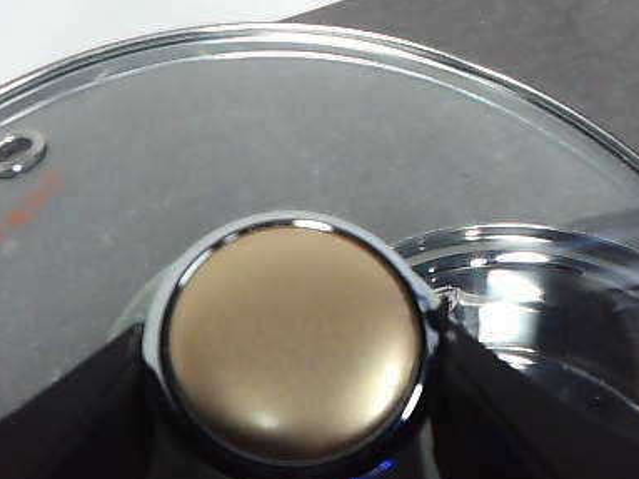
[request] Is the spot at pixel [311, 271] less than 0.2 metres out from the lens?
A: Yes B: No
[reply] A: Yes
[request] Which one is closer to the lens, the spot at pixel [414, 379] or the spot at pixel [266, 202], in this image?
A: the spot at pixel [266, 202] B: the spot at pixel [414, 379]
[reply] B: the spot at pixel [414, 379]
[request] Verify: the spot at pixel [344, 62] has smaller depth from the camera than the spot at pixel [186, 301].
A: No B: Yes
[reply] A: No
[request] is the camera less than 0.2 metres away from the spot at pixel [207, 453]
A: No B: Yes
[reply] B: Yes
